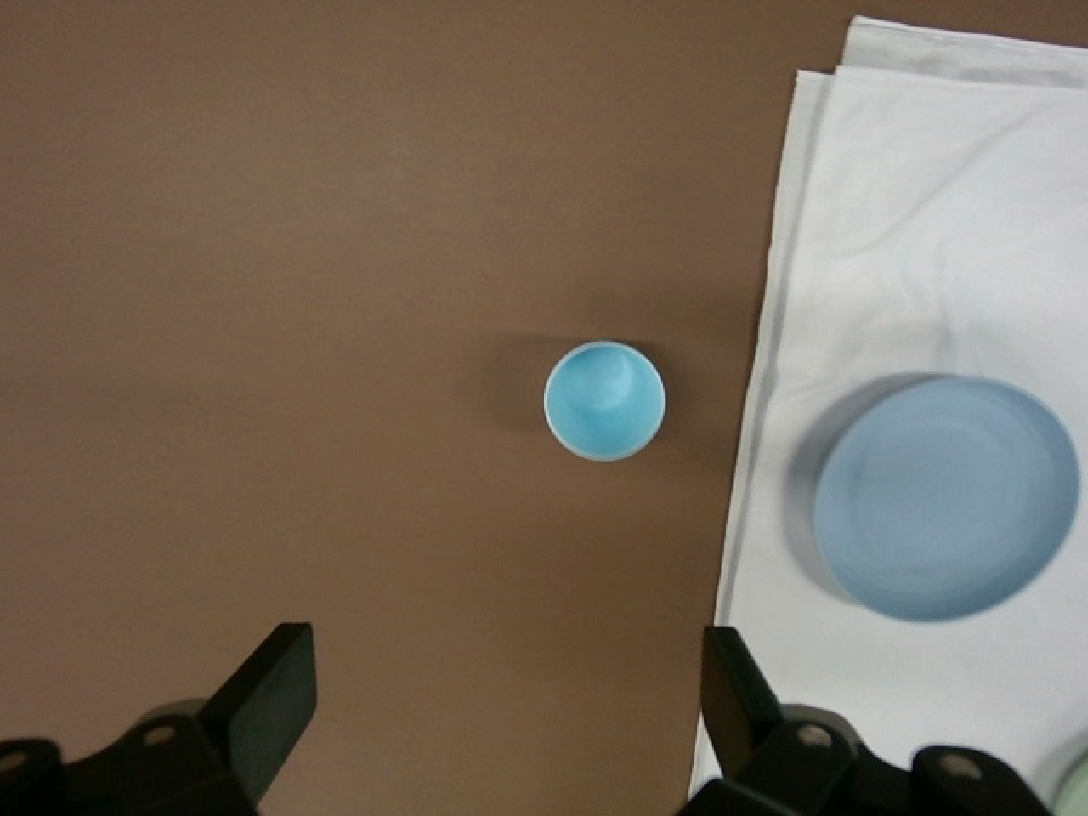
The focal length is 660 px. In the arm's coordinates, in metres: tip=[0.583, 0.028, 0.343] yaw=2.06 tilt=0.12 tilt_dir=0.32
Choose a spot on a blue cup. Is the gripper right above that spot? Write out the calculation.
Blue cup: at (602, 391)
Spot straight below the gripper: (543, 414)
Offset right in the picture ~ 0.043 m
Offset up in the picture ~ 0.010 m
Picture right, in the arm's axes = (cos(yaw), sin(yaw)) = (cos(2.06), sin(2.06)) = (-0.470, 0.883)
Picture up, in the arm's axes = (-sin(yaw), cos(yaw)) = (-0.883, -0.470)
Move = offset right * picture right + offset up * picture up = 0.043 * (-0.470, 0.883) + 0.010 * (-0.883, -0.470) = (-0.029, 0.033) m
Target = tip + move = (0.583, 0.028) + (-0.029, 0.033) = (0.554, 0.061) m
Length of the move = sqrt((-0.029)**2 + 0.033**2) = 0.044 m
Lined up (within 0.02 m)? 0.044 >= 0.02, so no
